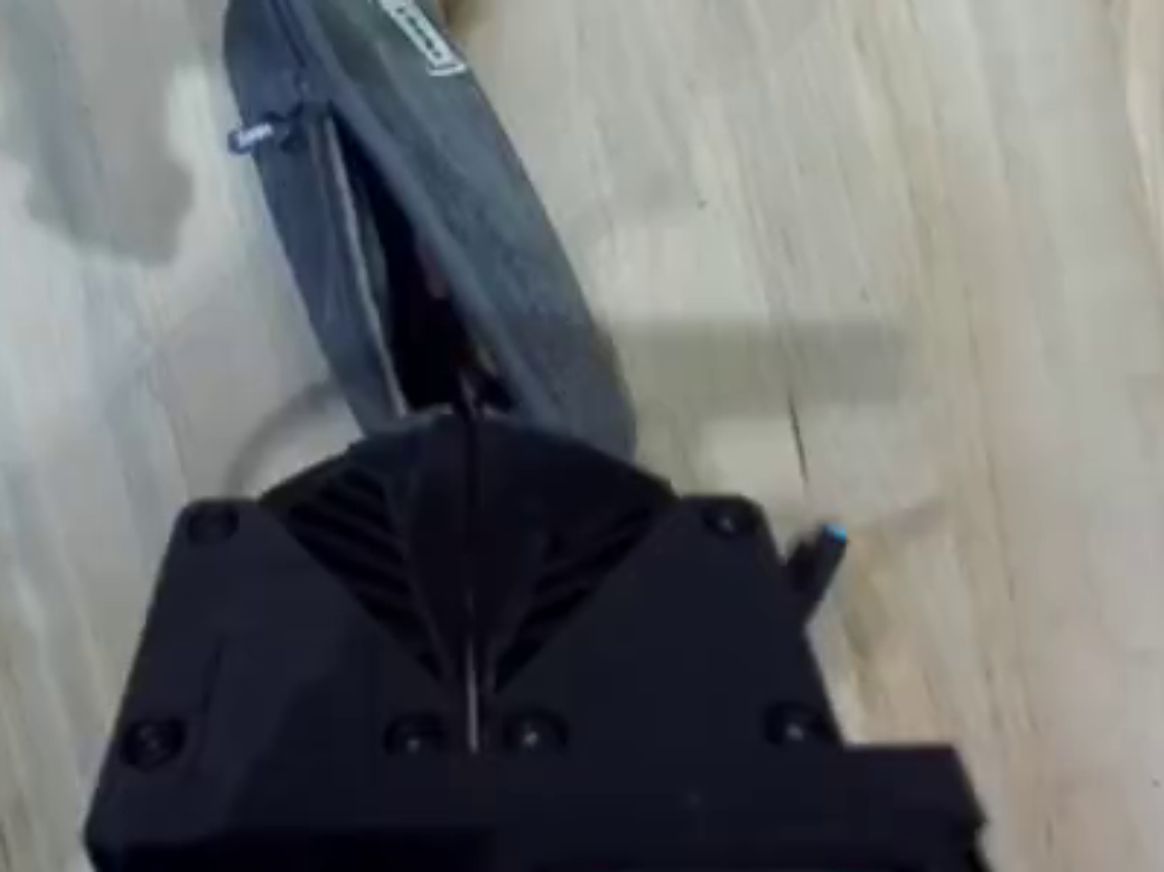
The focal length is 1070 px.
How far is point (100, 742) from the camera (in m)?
0.415
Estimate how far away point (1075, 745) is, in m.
0.393
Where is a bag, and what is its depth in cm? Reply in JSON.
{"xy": [421, 243], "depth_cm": 30.2}
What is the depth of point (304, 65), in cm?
30.2
